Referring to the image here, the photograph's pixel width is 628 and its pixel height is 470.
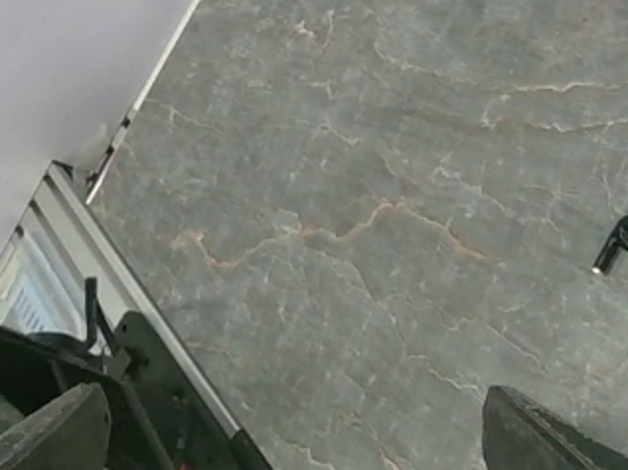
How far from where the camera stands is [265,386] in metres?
0.49

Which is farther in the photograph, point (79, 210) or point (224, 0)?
point (79, 210)

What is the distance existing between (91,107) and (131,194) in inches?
5.15

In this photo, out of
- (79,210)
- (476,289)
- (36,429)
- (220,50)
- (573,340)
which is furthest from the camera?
(79,210)

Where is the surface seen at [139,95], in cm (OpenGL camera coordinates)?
(-16.4, 13.0, -73.5)

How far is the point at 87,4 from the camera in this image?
665 millimetres

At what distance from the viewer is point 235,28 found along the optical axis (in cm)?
59.4

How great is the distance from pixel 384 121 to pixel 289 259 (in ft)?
0.35

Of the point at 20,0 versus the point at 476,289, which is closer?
the point at 476,289

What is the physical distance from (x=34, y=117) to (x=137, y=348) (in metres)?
0.25

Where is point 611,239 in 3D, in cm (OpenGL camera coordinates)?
(14.0, -0.3, -36.5)

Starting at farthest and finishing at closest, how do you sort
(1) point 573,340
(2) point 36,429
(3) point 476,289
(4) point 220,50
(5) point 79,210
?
(5) point 79,210 > (4) point 220,50 > (3) point 476,289 > (1) point 573,340 > (2) point 36,429

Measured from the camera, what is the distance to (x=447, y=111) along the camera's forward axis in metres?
0.45

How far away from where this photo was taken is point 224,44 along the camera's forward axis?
600mm

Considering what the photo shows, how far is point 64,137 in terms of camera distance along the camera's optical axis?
2.354 feet

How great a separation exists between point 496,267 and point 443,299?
0.04m

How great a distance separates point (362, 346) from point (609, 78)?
194 millimetres

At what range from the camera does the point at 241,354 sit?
1.673 ft

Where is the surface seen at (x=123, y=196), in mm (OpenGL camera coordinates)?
(-157, 31, -640)

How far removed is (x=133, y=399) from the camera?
0.22 meters

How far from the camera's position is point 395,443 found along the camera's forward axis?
0.42 m

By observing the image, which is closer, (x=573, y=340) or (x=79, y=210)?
(x=573, y=340)

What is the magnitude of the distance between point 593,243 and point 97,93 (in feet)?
1.62
